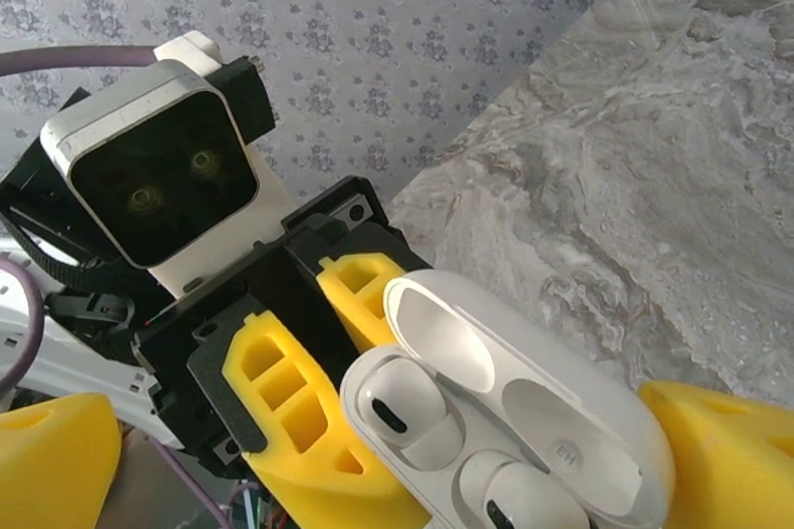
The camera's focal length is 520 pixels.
How far is the case seen at 524,395 from the tool's pointing line, up or down, in the wrist camera image? (in inches) Positive means up.
Answer: 0.2
Where is the case seen at 524,395 left-right relative to the gripper fingers, and how far? (in inches) Count right as positive.
Answer: 1.0
For alignment with the white earbud seen at 399,401, what lateral step should the arm take? (in inches) Count right as positive.
Answer: 0.2
What's the approach-axis offset to the white earbud seen at 399,401 from the fingertips? (in inches)
Answer: 0.2
